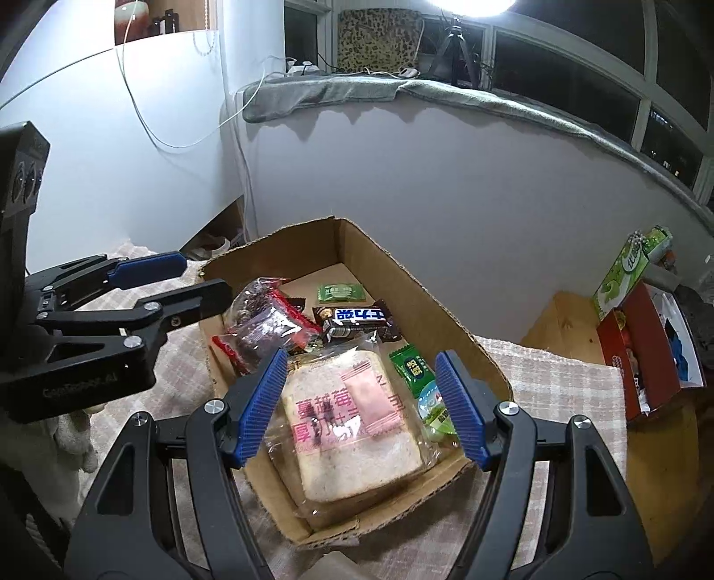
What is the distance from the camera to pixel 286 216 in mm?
772

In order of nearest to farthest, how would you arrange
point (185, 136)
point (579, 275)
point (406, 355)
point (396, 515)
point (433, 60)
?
point (396, 515)
point (406, 355)
point (185, 136)
point (579, 275)
point (433, 60)

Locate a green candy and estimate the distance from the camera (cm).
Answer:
(342, 292), 28.4 cm

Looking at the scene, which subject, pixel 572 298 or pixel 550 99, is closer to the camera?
pixel 572 298

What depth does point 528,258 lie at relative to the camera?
0.612 metres

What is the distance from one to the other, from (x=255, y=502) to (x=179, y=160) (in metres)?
0.658

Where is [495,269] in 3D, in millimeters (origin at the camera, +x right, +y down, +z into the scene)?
(363, -33, 667)

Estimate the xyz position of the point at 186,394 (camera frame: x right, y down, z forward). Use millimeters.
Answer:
(-163, 106, 208)

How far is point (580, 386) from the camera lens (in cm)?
20.3

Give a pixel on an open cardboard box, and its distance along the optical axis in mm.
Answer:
(402,277), 236 mm

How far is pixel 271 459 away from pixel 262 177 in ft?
2.342

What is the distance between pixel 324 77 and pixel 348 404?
708 mm

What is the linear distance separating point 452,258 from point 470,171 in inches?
9.41

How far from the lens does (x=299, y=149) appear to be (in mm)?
615

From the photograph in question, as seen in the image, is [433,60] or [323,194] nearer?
[323,194]

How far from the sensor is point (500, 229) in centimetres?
58.8

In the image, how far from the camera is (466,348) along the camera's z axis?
18.9 cm

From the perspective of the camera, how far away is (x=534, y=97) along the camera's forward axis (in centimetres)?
82.8

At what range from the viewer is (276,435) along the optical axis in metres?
0.185

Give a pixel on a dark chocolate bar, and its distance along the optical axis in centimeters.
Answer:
(357, 319), 23.5 centimeters
